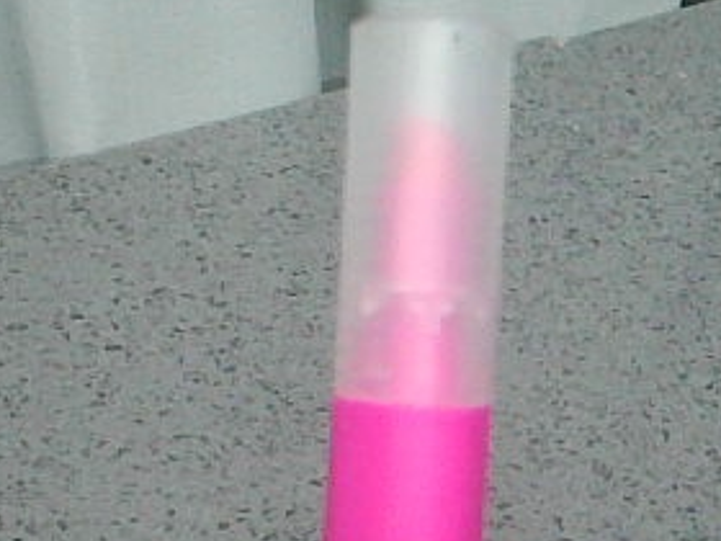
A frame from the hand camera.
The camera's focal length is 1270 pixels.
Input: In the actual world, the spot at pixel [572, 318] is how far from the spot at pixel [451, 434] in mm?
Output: 255 mm.
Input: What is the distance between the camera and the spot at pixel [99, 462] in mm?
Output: 307 mm.
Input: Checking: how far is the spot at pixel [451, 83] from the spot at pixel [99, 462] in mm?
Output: 216 mm.
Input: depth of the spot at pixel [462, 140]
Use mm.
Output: 113 mm.
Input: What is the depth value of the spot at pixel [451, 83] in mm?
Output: 113 mm.
